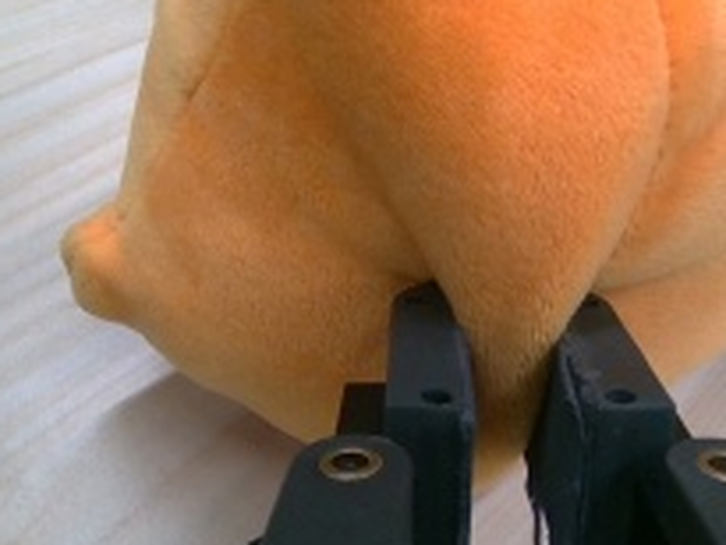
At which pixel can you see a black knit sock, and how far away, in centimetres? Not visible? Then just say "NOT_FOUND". NOT_FOUND
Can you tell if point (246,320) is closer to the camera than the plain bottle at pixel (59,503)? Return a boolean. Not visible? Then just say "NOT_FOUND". NOT_FOUND
